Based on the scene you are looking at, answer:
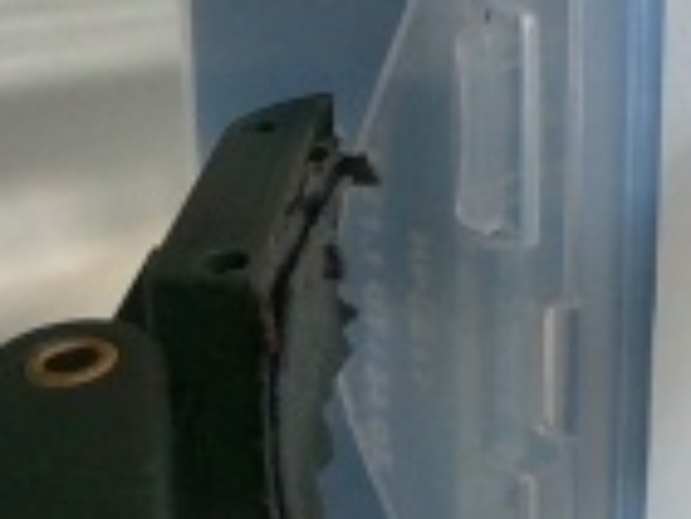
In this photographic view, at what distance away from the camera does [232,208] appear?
0.087m

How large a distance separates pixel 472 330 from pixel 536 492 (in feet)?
0.055

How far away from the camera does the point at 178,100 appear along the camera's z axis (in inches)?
8.35

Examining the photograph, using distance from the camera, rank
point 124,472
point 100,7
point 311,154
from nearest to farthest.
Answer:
point 124,472 < point 311,154 < point 100,7

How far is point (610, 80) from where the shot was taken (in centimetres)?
9.0

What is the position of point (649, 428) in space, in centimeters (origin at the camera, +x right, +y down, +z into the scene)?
(3.0, 1.6, 10.3)

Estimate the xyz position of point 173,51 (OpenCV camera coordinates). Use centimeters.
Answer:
(-3.5, -4.3, 22.1)

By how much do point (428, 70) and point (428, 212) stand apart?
0.048ft

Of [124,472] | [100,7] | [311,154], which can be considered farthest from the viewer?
[100,7]

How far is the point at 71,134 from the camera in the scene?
193 millimetres

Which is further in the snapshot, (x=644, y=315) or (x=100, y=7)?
(x=100, y=7)

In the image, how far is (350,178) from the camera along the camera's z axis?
104 mm

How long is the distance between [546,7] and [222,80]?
62 mm

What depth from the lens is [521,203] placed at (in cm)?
9.7

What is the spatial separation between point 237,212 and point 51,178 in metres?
0.109

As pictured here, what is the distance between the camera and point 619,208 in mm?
93

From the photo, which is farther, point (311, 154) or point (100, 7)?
point (100, 7)

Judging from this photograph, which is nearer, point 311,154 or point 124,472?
point 124,472

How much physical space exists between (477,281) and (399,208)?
1.3cm

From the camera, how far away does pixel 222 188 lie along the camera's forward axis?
0.296 feet

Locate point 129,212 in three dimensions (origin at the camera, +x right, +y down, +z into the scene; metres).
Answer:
(-0.037, -0.008, 0.189)

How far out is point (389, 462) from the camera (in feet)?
0.422

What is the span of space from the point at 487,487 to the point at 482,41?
0.047 metres
